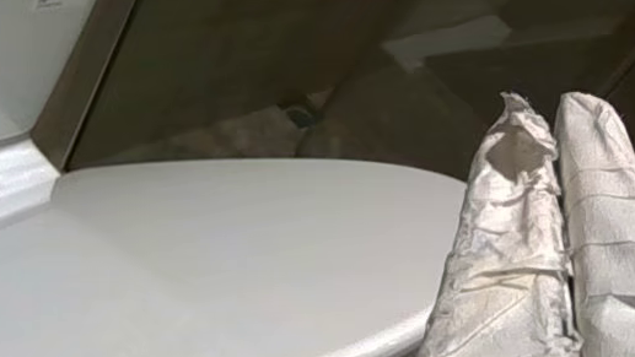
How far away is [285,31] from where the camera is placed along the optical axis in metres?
1.422

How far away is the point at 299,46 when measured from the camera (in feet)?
4.905

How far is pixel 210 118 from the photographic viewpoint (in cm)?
148.9

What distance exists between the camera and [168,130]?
1402 mm

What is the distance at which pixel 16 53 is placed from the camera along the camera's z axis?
0.650 meters

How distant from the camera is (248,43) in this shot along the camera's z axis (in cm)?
137.0
